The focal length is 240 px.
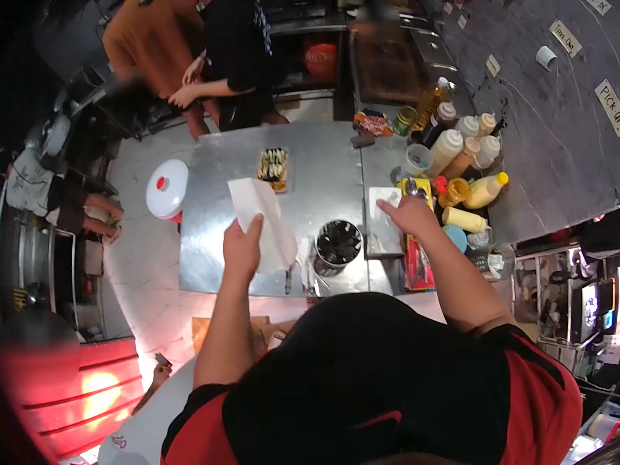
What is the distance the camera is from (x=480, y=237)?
688 millimetres

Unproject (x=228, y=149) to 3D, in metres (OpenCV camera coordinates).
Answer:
(-0.306, -0.301, 0.807)

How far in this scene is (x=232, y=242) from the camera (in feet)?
1.438

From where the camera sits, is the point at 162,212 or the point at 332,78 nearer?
the point at 162,212

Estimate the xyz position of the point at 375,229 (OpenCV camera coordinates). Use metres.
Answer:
(0.185, -0.010, 0.656)

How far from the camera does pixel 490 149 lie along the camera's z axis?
0.526m

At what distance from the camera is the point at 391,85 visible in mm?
781

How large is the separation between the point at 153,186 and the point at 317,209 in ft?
2.194

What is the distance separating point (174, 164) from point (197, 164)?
0.118 m

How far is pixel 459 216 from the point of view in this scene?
0.669 meters

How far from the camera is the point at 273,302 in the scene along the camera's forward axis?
139.8cm

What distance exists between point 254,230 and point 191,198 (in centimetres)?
50.6

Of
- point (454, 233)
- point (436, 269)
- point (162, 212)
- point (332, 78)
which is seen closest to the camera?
point (436, 269)

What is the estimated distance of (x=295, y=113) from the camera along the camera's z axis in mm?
1556

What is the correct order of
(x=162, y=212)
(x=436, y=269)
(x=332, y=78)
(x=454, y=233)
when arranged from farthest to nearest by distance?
(x=332, y=78) → (x=162, y=212) → (x=454, y=233) → (x=436, y=269)

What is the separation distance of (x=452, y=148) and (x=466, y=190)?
151mm

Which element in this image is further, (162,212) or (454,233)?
(162,212)

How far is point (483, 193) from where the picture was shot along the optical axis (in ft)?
1.941

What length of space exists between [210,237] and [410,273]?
2.172ft

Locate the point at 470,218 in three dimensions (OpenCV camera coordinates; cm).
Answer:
(52.2, -5.2, 65.5)

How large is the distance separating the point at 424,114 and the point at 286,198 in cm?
56.8

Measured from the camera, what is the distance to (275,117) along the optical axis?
3.711ft
